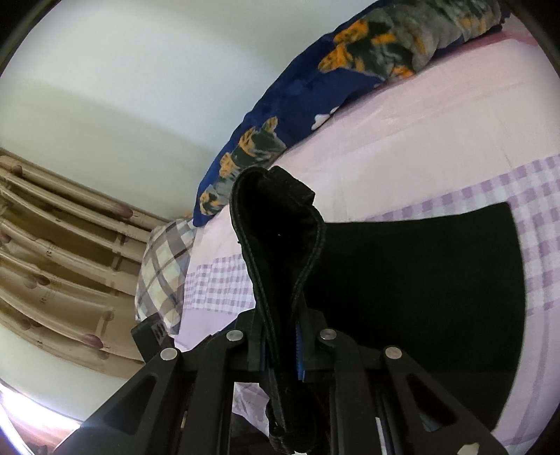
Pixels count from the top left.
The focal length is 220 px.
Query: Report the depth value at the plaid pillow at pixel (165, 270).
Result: 786 mm or so.
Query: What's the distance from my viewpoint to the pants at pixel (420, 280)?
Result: That's 170 mm.
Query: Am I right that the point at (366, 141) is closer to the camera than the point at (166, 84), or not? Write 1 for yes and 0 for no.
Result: 1
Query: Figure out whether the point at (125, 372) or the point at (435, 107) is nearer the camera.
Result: The point at (435, 107) is closer.
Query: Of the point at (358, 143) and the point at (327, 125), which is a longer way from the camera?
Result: It's the point at (327, 125).
